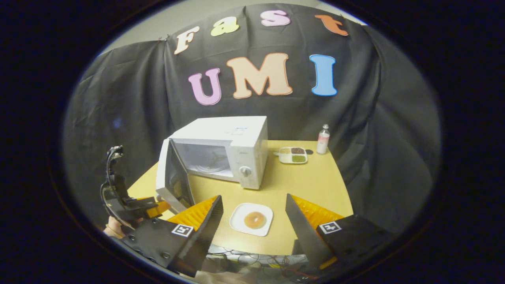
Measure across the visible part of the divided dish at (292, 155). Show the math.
Actual span ≈ 16.1 cm
Opposite edges: (278, 155), (307, 155)
Apparent span = 307 − 278 = 29 px
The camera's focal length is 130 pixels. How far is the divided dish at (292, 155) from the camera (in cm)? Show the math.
Depth = focal length × actual span / apparent span = 130 × 16.1 / 29 = 72.2 cm
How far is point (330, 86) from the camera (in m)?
0.551
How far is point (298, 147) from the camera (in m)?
0.722
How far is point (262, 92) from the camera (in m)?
0.681
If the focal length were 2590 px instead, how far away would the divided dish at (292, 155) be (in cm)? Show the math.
Depth = focal length × actual span / apparent span = 2590 × 16.1 / 29 = 1437.9 cm
